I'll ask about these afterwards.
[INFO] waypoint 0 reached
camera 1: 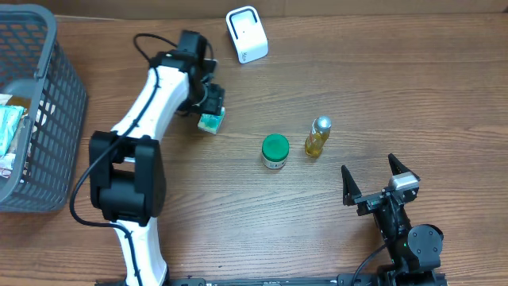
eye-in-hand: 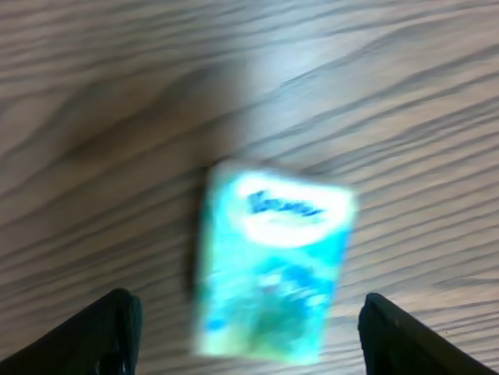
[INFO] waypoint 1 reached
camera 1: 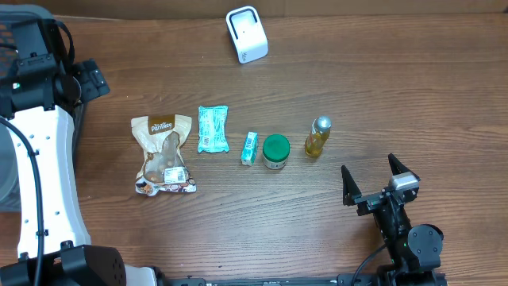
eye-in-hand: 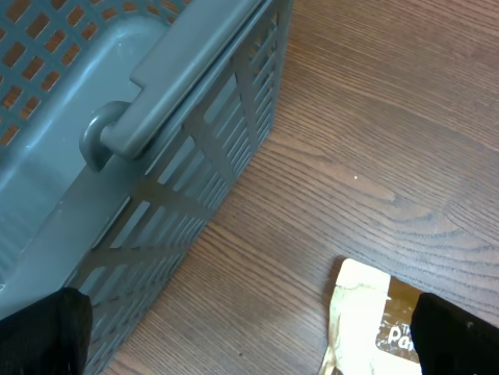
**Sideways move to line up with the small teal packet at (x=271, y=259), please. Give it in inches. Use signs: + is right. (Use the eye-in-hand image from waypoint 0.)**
+0.4

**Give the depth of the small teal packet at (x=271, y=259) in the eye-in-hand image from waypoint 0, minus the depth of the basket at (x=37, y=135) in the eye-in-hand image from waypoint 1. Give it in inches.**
-10.1

